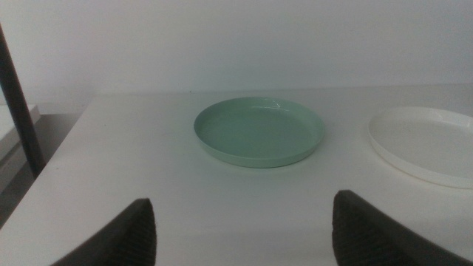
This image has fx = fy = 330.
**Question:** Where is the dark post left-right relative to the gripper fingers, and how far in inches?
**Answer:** Left by 10.6 inches

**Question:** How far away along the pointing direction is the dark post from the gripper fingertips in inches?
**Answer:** 11.5 inches

